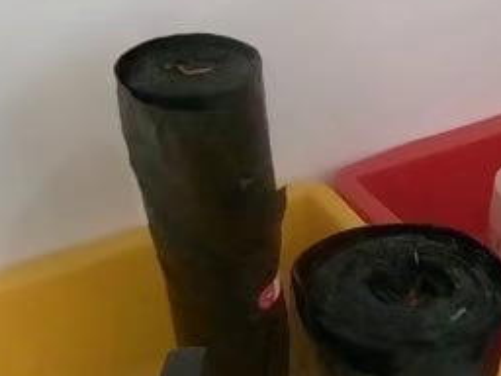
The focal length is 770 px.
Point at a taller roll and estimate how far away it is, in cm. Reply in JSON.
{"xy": [188, 87], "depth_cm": 23.4}
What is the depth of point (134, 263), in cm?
33.1
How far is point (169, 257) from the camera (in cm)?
27.4
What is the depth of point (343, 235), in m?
0.18
